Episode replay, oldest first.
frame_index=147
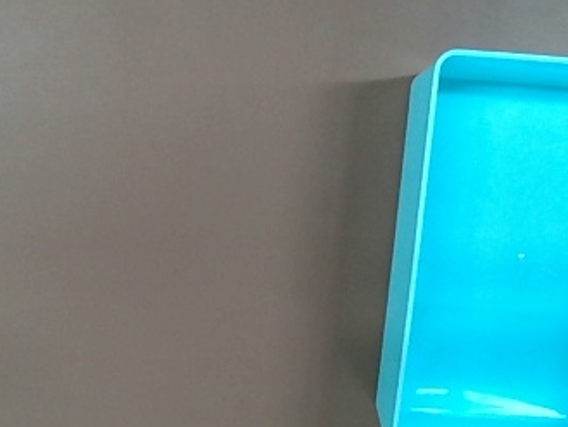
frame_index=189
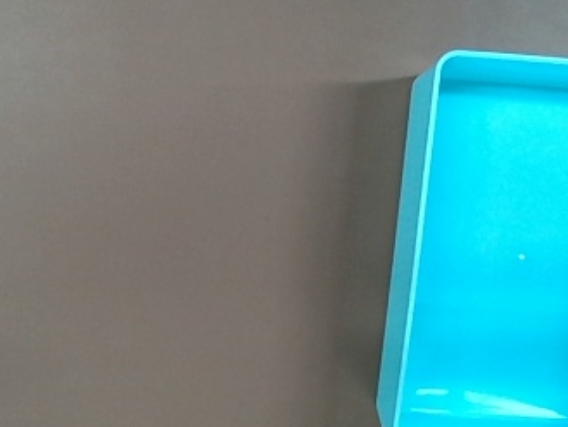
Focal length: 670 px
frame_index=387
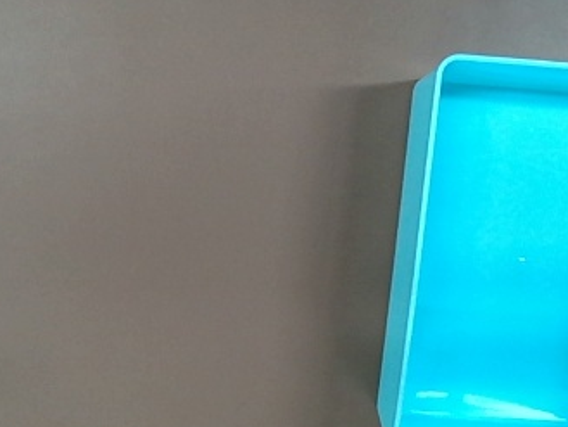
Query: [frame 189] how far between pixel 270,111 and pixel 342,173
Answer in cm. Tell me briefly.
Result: Somewhere around 8.0 cm.
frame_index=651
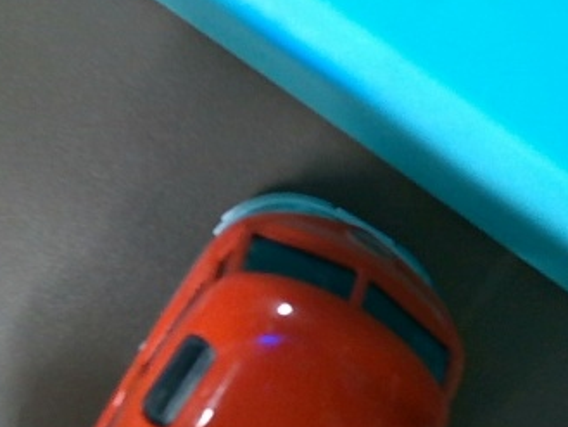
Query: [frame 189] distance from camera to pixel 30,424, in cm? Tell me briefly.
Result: About 58.3 cm from the camera.
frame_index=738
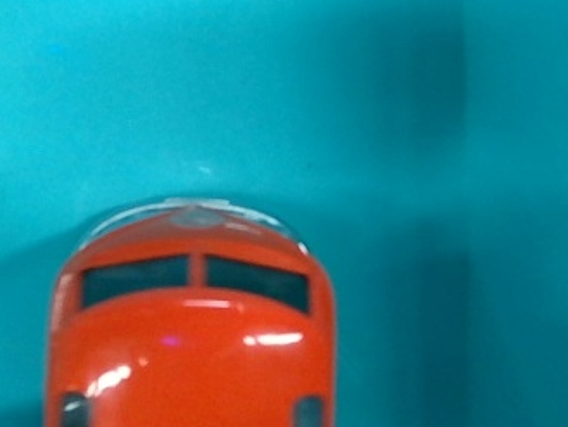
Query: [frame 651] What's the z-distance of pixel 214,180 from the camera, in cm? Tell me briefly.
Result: Close to 14.2 cm.
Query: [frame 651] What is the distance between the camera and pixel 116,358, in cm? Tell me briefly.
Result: It's about 14.3 cm away.
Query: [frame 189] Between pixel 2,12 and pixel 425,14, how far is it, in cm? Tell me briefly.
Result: Close to 34.4 cm.
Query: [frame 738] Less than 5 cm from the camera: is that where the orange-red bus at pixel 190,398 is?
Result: Nope.
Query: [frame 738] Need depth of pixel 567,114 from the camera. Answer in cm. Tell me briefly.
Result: 12.8 cm or so.
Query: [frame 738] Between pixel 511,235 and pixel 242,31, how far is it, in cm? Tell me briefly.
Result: About 7.3 cm, straight-line.
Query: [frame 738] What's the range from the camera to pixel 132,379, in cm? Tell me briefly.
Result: Looks like 9.5 cm.
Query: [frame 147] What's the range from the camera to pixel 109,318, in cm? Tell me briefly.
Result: The camera is 57.3 cm from pixel 109,318.
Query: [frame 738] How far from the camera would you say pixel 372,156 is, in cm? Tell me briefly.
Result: Depth: 15.3 cm.
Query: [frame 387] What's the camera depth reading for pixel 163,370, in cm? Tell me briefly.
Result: I'd say 58.6 cm.
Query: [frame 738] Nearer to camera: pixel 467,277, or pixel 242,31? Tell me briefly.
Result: That would be pixel 242,31.
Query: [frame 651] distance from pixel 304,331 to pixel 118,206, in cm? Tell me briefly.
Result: The distance is about 6.4 cm.
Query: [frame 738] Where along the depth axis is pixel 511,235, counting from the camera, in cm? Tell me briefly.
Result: Approximately 14.9 cm.
